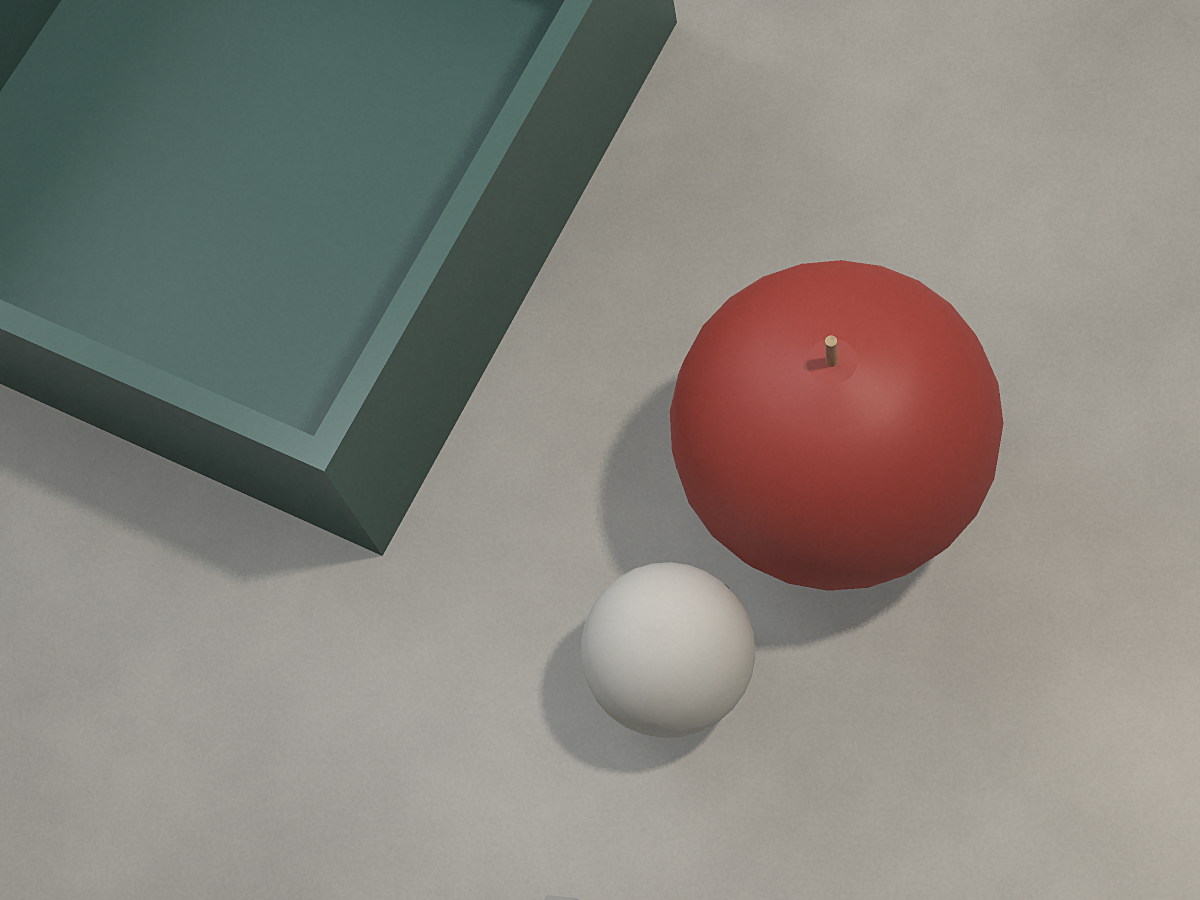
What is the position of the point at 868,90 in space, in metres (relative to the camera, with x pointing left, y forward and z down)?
(-0.071, 0.524, -0.095)

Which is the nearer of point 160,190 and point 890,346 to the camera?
point 890,346

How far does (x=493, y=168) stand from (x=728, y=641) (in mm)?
123

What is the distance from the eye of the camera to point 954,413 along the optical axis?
0.422 meters

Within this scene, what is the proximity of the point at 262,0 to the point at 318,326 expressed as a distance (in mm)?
105

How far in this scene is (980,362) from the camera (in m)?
0.434

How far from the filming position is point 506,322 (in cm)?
50.8

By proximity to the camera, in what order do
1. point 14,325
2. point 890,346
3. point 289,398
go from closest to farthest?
1. point 890,346
2. point 14,325
3. point 289,398

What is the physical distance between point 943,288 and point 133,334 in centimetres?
21.0

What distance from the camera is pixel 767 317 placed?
430 millimetres

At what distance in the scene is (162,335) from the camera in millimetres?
519

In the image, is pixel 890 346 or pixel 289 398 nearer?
pixel 890 346

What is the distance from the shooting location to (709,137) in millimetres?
525

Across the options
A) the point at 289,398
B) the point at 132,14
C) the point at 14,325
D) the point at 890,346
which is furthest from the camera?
the point at 132,14

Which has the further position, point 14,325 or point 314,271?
point 314,271

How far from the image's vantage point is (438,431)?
19.42 inches

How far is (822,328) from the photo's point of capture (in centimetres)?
42.4

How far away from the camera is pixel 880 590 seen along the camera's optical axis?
1.547 ft

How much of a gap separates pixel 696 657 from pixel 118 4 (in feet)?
0.875

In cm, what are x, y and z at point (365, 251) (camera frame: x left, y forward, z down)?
(6.2, 52.1, -5.2)

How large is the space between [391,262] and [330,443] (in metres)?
0.091

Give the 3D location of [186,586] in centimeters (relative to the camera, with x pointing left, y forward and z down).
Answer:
(10.3, 49.5, 3.4)

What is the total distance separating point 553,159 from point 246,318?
9.3 centimetres
